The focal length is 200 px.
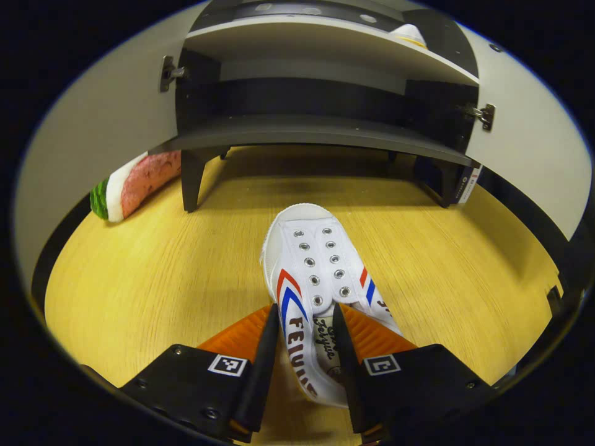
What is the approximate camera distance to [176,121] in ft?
0.571

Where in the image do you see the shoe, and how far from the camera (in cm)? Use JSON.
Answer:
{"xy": [315, 279], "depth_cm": 14.9}

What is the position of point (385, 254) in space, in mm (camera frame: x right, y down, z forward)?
(101, 41, 208)

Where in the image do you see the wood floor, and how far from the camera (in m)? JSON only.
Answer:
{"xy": [157, 272], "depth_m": 0.174}

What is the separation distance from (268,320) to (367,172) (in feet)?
1.180

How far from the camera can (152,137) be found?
0.473ft

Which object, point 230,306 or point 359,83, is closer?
point 230,306

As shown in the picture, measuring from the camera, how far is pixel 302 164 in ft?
1.273

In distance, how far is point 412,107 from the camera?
0.352 metres

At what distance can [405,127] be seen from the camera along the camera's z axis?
0.393m

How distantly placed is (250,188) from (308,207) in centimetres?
14.9

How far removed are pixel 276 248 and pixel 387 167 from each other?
372 mm

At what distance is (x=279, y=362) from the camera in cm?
11.5

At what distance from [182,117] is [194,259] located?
8.08 inches

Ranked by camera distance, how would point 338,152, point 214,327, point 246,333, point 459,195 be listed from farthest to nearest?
point 338,152 > point 459,195 > point 214,327 > point 246,333

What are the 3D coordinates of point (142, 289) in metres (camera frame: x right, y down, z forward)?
(-0.168, 0.081, 0.153)

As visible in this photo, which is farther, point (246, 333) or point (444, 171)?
point (444, 171)

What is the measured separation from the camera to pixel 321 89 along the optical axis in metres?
0.362

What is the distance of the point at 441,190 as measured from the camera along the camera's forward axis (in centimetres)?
30.3
